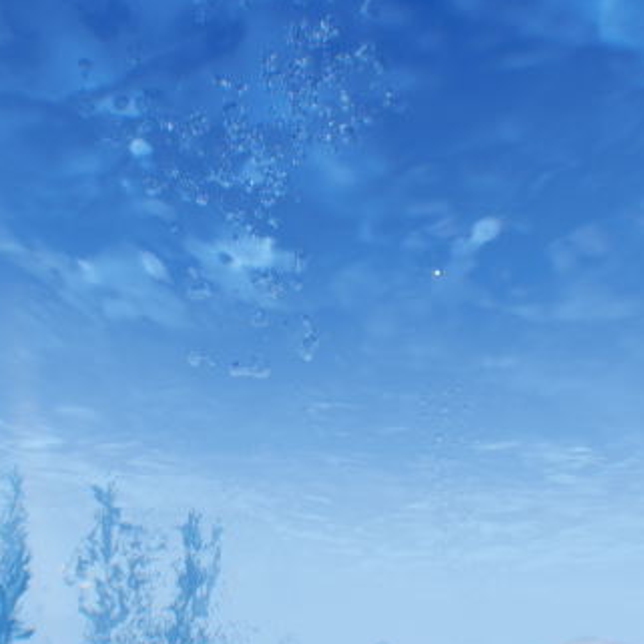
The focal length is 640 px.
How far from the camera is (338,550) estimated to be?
4950 centimetres

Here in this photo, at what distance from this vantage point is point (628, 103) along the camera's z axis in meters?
11.1

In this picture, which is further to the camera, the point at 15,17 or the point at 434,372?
the point at 434,372

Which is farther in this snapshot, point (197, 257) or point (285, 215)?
point (197, 257)

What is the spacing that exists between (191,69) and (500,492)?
27.0 m

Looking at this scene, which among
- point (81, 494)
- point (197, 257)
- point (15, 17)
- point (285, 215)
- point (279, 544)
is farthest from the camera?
point (279, 544)

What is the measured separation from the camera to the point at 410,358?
1889 centimetres

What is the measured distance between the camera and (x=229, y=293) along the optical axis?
15.9 meters

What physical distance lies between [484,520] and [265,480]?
46.5ft

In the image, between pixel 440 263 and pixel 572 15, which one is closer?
pixel 572 15

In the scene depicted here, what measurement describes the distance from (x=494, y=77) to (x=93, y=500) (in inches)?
1350

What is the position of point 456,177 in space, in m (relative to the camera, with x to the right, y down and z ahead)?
(2.31, -2.48, 12.42)

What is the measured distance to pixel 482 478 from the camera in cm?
2974

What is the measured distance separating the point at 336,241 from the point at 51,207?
593cm

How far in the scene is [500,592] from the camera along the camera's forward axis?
6957 centimetres

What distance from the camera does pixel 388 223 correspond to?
533 inches

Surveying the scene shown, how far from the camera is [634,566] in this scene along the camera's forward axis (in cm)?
4987

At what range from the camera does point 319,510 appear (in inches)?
1454

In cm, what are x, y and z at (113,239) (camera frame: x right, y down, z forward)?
(-460, -174, 1391)

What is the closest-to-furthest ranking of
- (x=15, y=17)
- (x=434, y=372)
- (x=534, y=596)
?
(x=15, y=17), (x=434, y=372), (x=534, y=596)

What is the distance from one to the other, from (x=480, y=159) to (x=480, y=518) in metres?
29.5

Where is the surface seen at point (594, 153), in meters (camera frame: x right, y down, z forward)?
(4.46, -2.69, 11.98)

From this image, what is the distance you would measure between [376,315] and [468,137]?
6.05 metres
